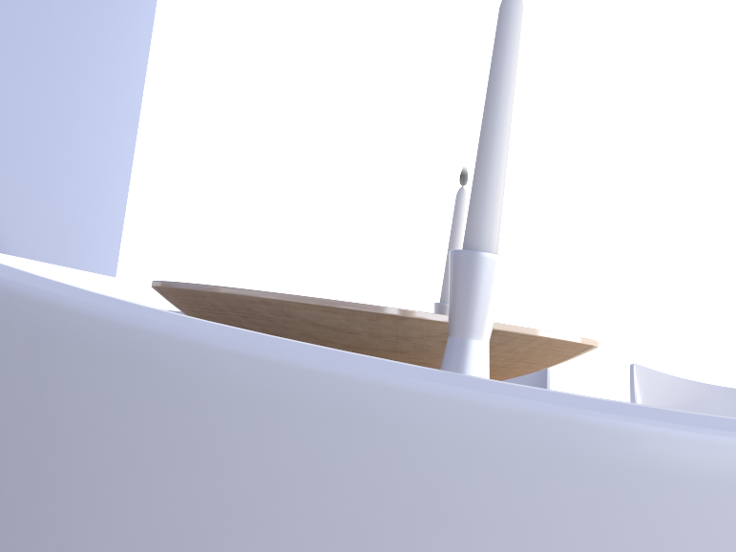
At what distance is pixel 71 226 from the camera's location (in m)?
3.09

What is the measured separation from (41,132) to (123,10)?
81 centimetres

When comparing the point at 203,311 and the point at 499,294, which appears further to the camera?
the point at 203,311

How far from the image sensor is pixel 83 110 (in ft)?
10.1

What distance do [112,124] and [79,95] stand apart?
33cm

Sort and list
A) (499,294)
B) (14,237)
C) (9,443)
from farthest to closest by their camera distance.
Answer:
1. (14,237)
2. (499,294)
3. (9,443)

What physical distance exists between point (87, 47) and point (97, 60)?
0.35 ft

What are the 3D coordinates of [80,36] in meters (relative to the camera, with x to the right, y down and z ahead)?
(-1.02, -0.85, 2.98)

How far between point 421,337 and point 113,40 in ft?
9.50

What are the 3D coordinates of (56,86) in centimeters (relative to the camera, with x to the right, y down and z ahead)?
(-106, -64, 284)

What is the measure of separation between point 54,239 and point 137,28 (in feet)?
3.47

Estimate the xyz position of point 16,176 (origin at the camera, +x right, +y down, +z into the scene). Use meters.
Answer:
(-1.11, -0.32, 2.65)

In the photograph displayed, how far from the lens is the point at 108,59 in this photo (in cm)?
324

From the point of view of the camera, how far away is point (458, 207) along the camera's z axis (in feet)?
4.40

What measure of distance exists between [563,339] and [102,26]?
9.26 ft

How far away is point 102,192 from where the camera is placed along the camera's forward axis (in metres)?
3.35

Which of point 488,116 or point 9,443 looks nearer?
point 9,443

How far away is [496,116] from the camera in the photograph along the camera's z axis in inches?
22.8

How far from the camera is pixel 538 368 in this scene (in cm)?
87

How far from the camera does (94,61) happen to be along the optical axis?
3123mm

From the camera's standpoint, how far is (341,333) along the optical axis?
0.75 m

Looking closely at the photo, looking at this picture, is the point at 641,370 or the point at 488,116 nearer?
the point at 488,116

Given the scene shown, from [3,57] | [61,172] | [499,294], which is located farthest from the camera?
[61,172]
